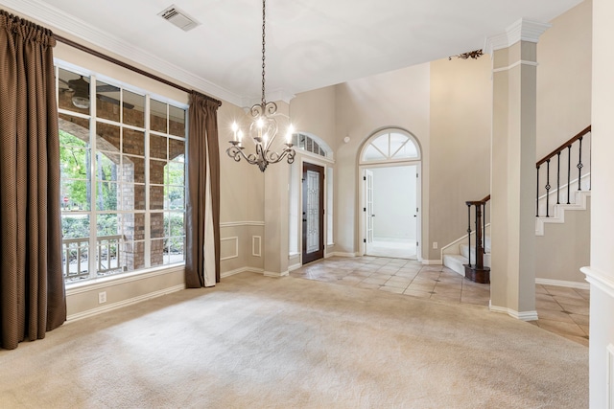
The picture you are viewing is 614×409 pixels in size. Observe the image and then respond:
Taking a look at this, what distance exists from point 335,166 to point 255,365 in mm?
5426

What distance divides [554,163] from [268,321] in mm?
5335

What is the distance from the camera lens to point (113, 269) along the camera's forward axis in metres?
3.44

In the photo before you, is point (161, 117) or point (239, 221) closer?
point (161, 117)

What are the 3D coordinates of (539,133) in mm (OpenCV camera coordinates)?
(4065, -1240, 5027)

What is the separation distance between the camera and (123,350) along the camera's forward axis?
234 centimetres

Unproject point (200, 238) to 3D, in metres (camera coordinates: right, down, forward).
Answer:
(-1.52, 0.49, 4.11)

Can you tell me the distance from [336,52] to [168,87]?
227 cm

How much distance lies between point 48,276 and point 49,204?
2.17 ft

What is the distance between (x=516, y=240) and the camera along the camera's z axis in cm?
299

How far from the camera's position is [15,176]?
240cm

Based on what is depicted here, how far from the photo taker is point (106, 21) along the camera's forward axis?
289 centimetres

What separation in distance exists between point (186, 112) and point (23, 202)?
7.46ft

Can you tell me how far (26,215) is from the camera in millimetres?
2494

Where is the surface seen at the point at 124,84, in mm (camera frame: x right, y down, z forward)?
(-2165, -1420, 3408)

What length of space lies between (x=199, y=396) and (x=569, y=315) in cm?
369

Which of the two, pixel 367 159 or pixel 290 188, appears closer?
pixel 290 188

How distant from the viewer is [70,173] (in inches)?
119

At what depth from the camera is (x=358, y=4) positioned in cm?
262

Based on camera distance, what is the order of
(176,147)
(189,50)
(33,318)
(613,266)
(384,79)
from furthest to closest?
(384,79) → (176,147) → (189,50) → (33,318) → (613,266)

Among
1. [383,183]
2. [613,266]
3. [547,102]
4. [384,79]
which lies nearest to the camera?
[613,266]

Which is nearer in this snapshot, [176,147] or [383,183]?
[176,147]

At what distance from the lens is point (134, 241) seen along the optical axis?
3.60m
